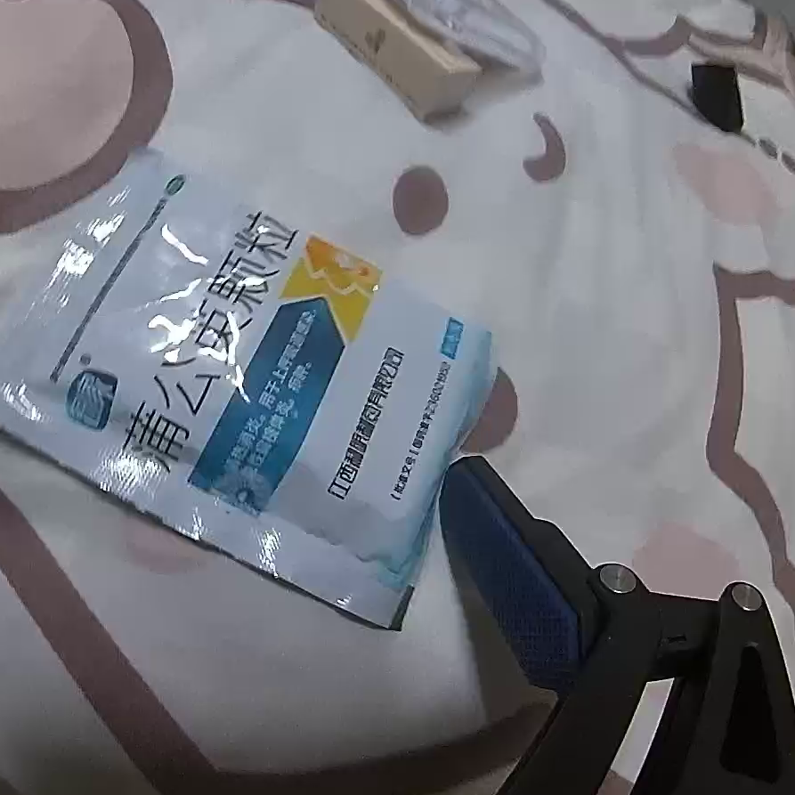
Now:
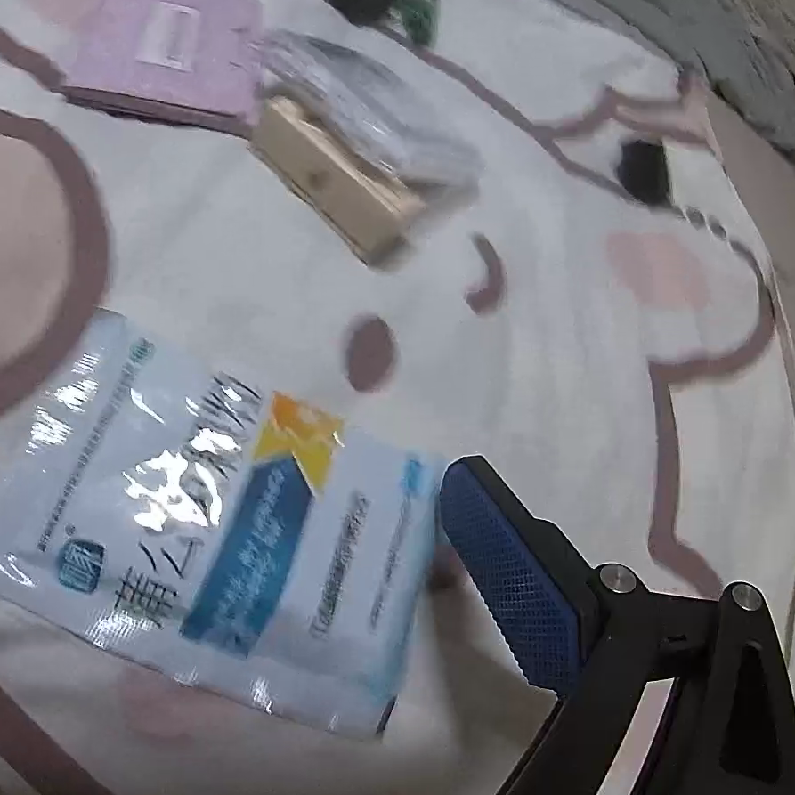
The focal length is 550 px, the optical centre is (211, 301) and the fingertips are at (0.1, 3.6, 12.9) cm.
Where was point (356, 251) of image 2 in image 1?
[413, 110]
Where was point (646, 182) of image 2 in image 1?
[717, 103]
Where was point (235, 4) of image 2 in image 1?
out of view
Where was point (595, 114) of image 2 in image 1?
[667, 37]
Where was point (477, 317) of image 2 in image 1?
[534, 184]
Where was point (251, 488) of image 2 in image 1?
[277, 326]
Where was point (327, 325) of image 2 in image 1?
[379, 169]
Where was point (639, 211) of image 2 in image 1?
[709, 130]
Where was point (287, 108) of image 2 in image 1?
out of view
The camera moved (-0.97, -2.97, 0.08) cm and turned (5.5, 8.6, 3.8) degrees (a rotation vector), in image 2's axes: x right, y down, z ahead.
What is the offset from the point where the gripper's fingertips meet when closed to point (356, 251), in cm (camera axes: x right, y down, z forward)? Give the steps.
In image 1: (413, 110)
Lens distortion: too large to triangulate
Depth ≈ 15.5 cm
Right of the camera = (x - centre x) · depth / focal length = (356 - 211) · 15.5 / 550 = 4.1 cm
Down from the camera = (y - centre y) · depth / focal length = (251 - 301) · 15.5 / 550 = -1.4 cm
Offset = (right, down, depth) - fingertips = (4.1, -1.4, 15.5) - (0.1, 3.6, 12.9) = (4.0, -5.0, 2.6) cm
Between the fingers? no
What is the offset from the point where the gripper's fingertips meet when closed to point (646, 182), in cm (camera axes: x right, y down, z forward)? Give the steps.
In image 1: (717, 103)
Lens distortion: too large to triangulate
Depth ≈ 19.5 cm
Right of the camera ≈ 20.6 cm
Down from the camera ≈ -5.7 cm
Offset = (right, down, depth) - fingertips = (20.6, -5.7, 19.5) - (0.1, 3.6, 12.9) = (20.5, -9.3, 6.6) cm
Between the fingers? no
